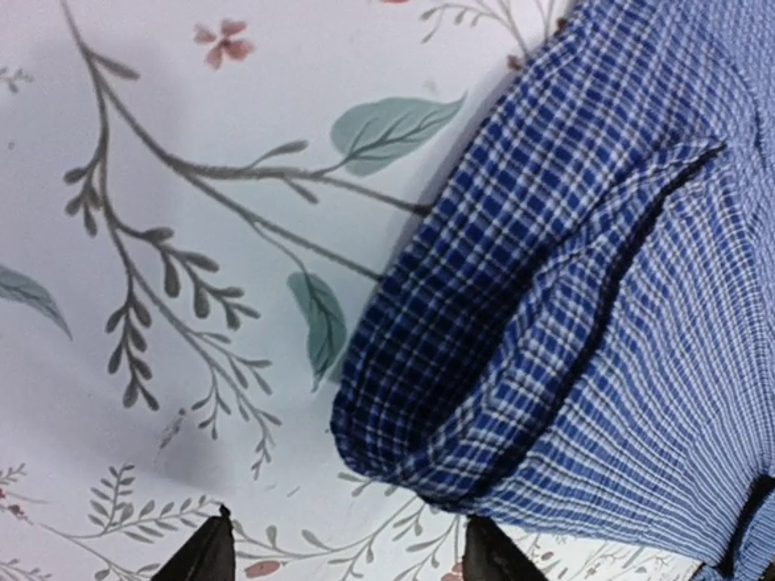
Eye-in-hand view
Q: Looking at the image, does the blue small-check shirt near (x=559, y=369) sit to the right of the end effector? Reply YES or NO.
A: YES
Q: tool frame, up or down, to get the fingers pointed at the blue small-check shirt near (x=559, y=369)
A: up
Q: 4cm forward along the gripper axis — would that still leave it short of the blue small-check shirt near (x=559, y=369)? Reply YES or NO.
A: NO
